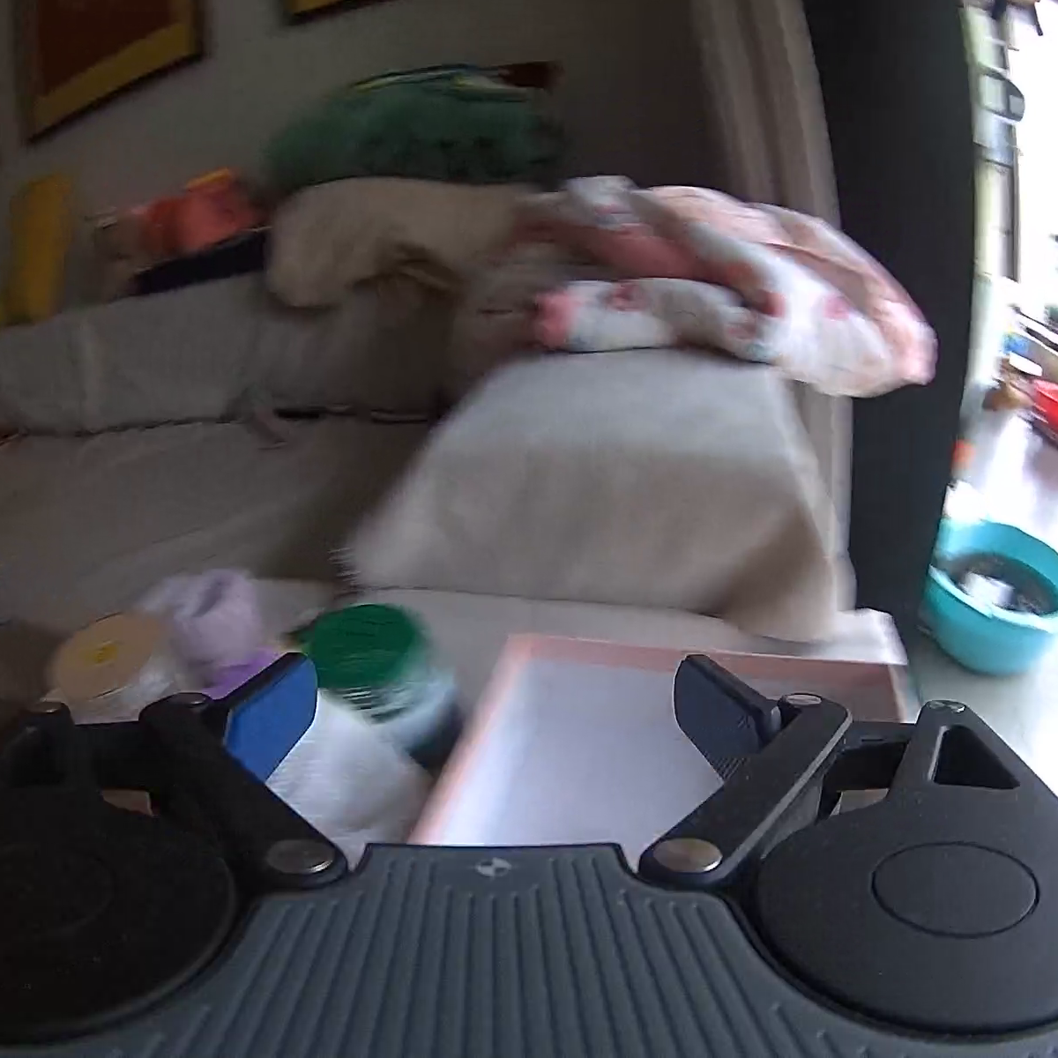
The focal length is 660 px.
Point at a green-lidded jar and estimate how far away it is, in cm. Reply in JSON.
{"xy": [374, 658], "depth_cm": 31.1}
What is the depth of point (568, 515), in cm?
40.9
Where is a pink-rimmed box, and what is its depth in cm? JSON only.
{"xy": [574, 749], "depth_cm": 34.0}
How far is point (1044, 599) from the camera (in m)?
0.96
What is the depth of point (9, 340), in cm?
131.1
